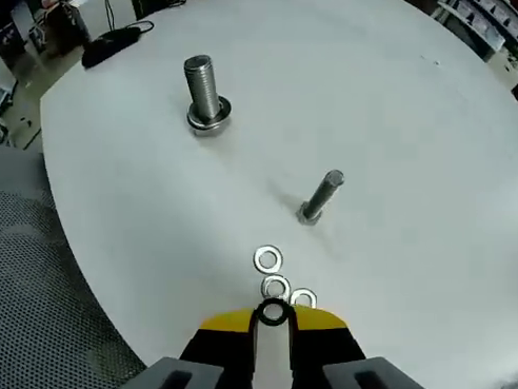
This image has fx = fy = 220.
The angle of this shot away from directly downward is 21 deg.
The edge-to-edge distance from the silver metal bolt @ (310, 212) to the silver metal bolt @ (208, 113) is 8.1 cm.
